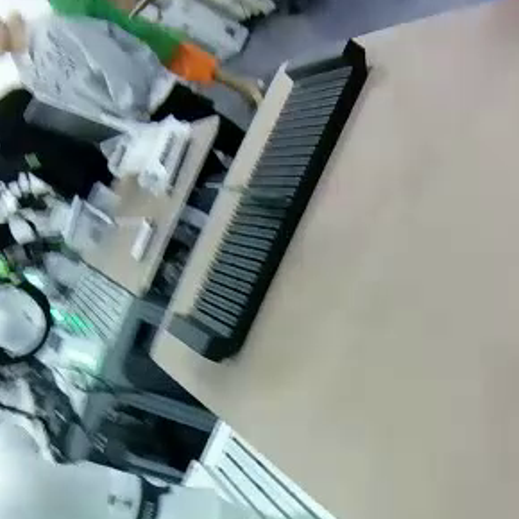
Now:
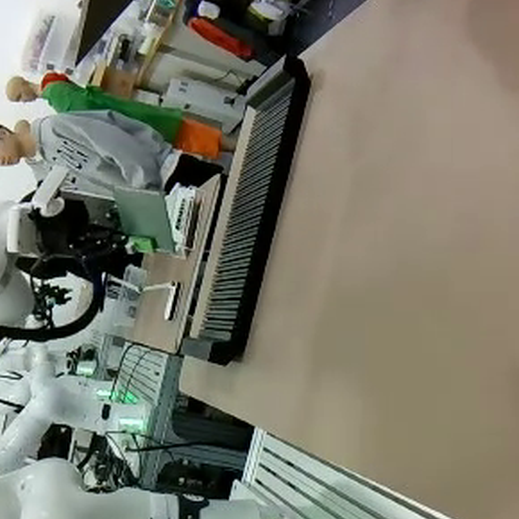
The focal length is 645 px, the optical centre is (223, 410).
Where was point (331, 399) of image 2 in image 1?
[346, 452]
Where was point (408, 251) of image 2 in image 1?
[469, 326]
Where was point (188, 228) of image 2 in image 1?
[174, 166]
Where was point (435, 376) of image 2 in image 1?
[480, 483]
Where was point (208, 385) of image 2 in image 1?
[196, 377]
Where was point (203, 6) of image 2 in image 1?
out of view
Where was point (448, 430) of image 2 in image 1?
out of view
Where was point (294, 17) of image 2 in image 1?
out of view
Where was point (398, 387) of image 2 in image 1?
[432, 475]
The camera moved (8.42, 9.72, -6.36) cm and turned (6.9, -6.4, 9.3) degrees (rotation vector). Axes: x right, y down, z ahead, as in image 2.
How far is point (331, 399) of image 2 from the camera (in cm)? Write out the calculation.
In image 1: (346, 452)
Lens distortion: small
Without the rotation = (346, 452) rotated by (-6.9, 6.4, -9.3) degrees = (437, 506)
Shift in y = 506 − 399 = 107 px
Pixels from centre = 506 − 410 = 96 px
Depth = (focal length × move down − pixels from centre × move ahead) ÷ shift = (645 × 9.72 − 96 × (-6.36)) ÷ 107 = (6269.4 − (-610.56)) ÷ 107 = 6879.96 ÷ 107 = 64.3 cm
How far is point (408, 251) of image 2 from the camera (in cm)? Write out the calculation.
In image 1: (469, 326)
Lens distortion: too large to triangulate
Estimated depth ≈ 55.4 cm
